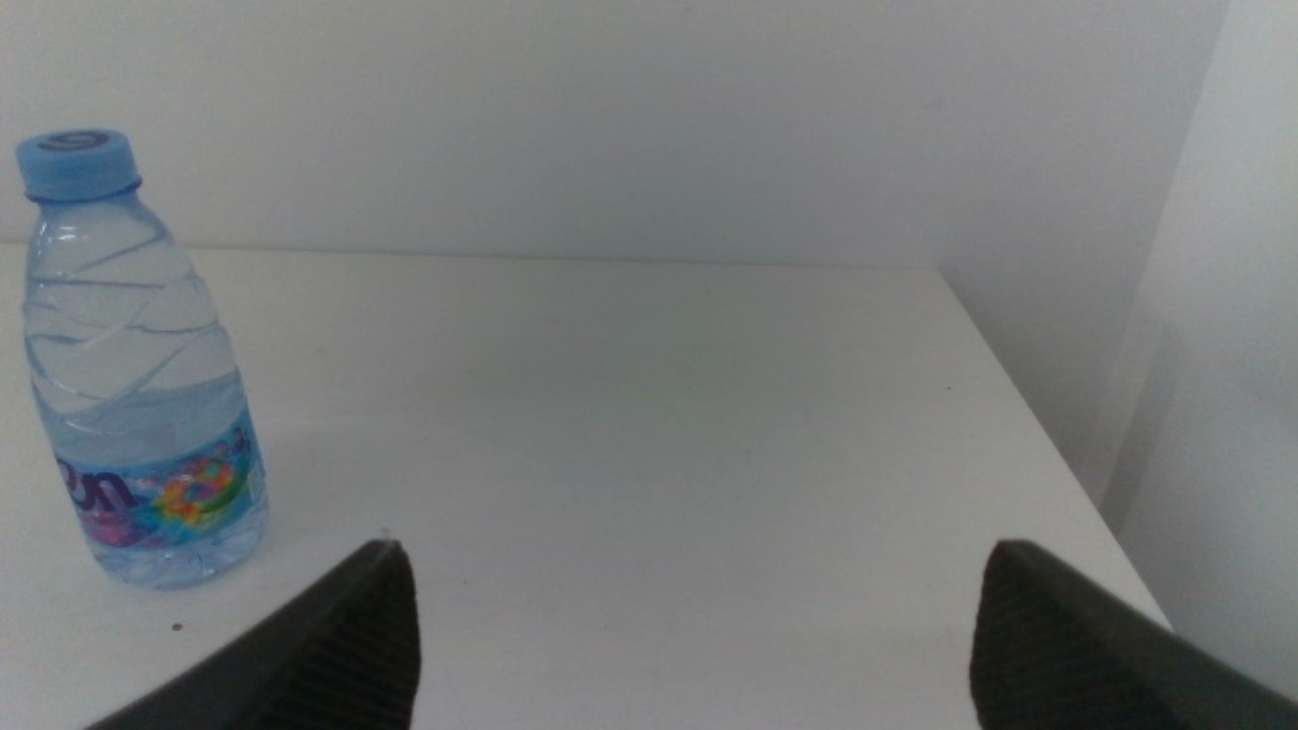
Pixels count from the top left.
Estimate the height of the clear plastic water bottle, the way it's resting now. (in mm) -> 164 mm
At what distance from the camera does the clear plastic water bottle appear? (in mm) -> 307 mm
